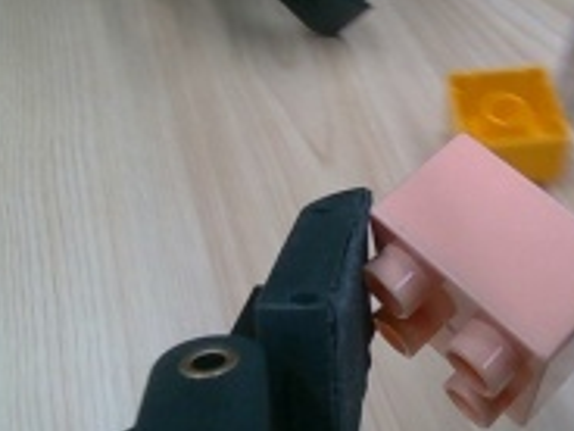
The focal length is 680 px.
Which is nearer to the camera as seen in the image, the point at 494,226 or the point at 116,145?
the point at 494,226

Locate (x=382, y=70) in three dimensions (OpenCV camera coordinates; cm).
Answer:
(3.4, -5.2, 24.2)

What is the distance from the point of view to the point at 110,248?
21.2cm

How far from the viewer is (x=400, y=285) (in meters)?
0.085

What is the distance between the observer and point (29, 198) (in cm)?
22.8

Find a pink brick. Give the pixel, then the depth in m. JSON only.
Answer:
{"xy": [491, 273], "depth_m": 0.080}

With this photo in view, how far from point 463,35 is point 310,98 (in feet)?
0.211

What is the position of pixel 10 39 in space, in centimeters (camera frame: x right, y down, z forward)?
(-10.1, -6.6, 27.9)

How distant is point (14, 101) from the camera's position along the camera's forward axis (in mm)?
257

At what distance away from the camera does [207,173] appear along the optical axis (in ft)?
0.734

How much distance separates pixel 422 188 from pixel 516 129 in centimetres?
11.5

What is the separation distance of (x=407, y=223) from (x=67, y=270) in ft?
0.476

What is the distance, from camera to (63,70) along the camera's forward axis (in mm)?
264

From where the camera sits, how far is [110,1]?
0.287m

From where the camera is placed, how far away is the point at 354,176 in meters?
0.214

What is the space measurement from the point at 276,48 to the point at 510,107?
98 mm

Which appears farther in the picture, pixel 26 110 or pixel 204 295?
pixel 26 110

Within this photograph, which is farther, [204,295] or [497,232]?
[204,295]
